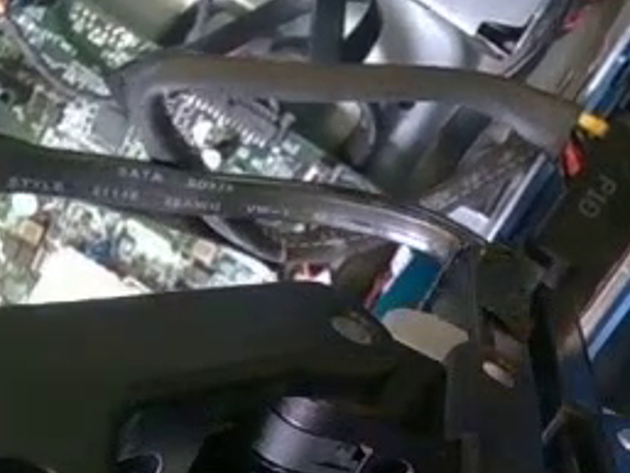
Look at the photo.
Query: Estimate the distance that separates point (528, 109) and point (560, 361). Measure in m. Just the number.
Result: 0.042
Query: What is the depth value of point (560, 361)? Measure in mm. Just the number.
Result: 130
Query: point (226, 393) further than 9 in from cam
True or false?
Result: False.
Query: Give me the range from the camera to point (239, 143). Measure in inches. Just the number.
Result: 12.1
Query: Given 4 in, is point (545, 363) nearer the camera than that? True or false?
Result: False.
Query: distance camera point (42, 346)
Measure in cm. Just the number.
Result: 8.7
